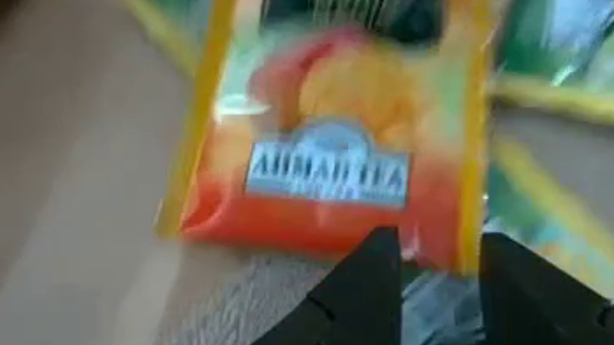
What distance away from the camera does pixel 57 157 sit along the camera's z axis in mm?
137

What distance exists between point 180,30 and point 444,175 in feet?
0.241

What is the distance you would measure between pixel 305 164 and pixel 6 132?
0.228ft

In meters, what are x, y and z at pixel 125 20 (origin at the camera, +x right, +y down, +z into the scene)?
(-0.044, -0.038, 0.149)

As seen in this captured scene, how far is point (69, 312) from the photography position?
0.123 metres

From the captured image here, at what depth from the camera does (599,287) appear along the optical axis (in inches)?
4.37

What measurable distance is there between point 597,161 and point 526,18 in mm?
41

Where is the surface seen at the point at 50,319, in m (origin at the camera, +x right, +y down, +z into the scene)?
(-0.050, 0.029, 0.123)

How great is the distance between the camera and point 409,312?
113mm

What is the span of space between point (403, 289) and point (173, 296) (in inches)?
1.85

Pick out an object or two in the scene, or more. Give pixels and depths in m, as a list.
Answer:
- orange sachet (335,124): 0.125 m

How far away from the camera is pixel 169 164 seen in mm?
134

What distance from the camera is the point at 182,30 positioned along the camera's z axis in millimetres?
144

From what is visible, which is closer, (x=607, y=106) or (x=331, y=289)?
(x=331, y=289)

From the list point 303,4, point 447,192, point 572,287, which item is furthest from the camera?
point 303,4

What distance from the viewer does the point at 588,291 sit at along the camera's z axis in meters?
0.076

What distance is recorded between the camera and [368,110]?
12.6cm

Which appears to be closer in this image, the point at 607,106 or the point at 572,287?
the point at 572,287
